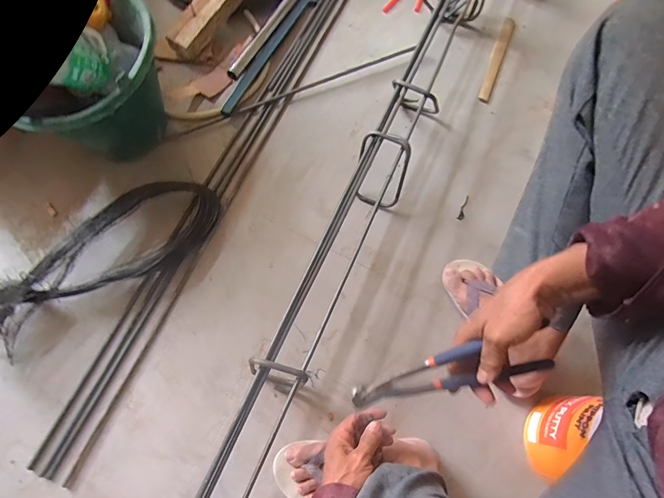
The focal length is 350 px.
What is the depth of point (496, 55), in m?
0.773
